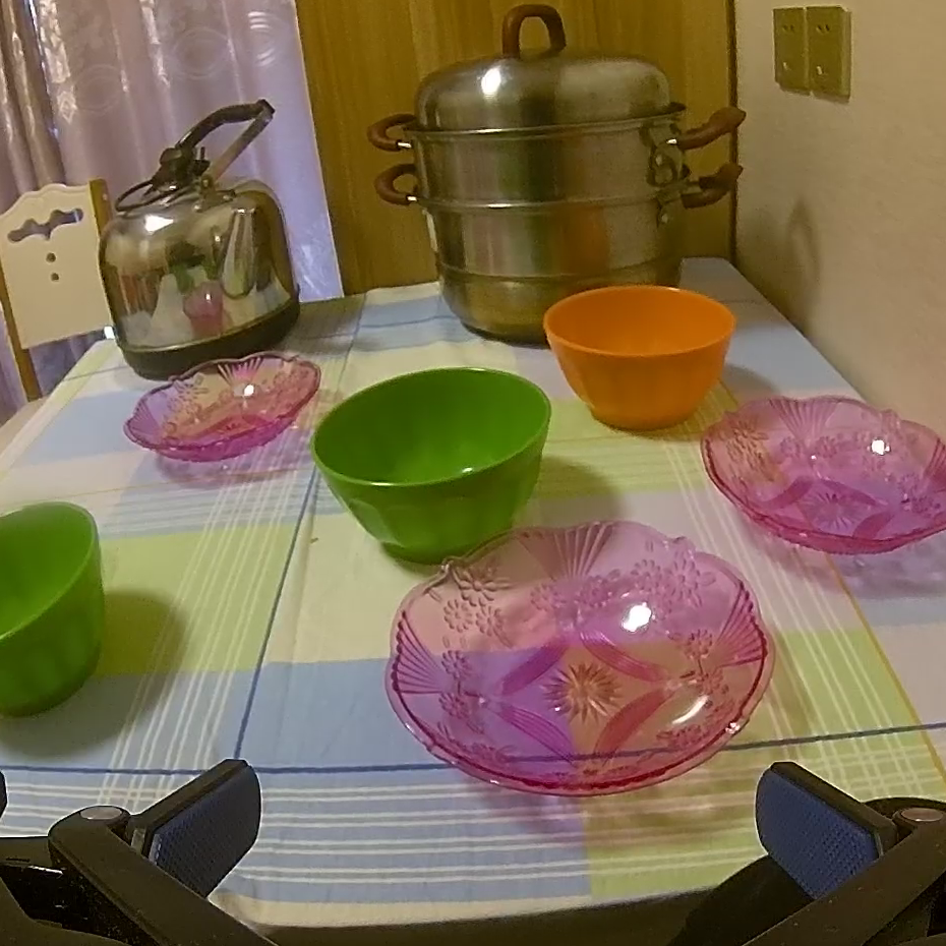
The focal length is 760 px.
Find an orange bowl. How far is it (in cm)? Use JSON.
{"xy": [632, 330], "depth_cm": 63.3}
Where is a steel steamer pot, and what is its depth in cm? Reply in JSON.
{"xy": [547, 178], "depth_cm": 61.6}
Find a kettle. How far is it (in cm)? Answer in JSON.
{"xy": [191, 251], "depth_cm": 70.4}
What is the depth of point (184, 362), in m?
0.769
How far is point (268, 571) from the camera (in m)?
0.502
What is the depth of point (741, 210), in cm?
86.2
